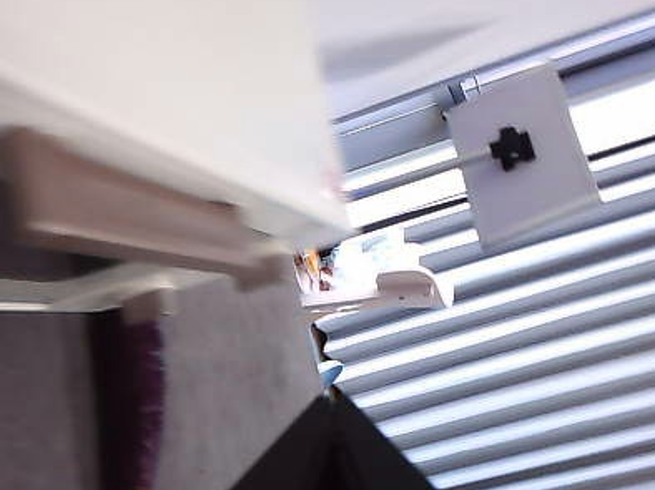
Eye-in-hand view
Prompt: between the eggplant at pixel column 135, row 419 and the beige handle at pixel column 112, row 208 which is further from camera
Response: The eggplant is further.

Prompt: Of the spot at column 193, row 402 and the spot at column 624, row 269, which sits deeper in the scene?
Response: The spot at column 624, row 269, I'd say.

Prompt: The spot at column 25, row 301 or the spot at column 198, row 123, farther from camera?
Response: It's the spot at column 25, row 301.

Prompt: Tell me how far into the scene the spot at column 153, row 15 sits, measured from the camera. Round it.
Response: It's 0.25 metres away.

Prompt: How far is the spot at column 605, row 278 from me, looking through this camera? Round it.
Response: I'd estimate 2.43 metres.

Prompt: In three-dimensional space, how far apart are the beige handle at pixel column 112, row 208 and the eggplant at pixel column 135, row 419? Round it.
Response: That's roughly 0.29 metres.

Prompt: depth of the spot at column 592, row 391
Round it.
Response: It's about 2.50 metres away.

